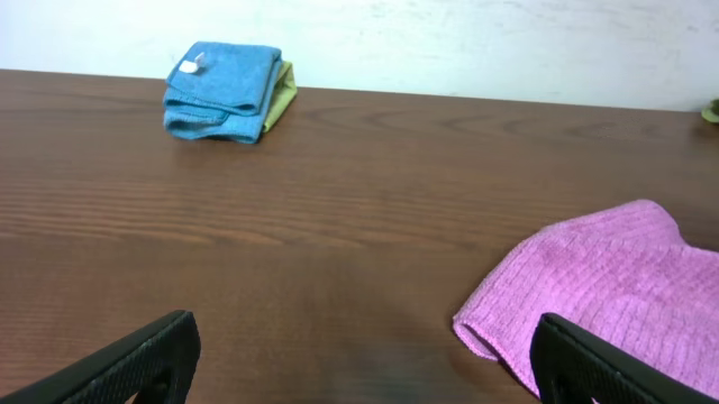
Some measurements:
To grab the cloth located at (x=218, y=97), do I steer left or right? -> left
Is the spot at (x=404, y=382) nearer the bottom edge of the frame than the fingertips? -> yes
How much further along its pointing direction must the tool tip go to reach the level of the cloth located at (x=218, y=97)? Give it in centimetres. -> 37.4
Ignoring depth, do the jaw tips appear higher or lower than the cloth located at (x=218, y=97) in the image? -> lower
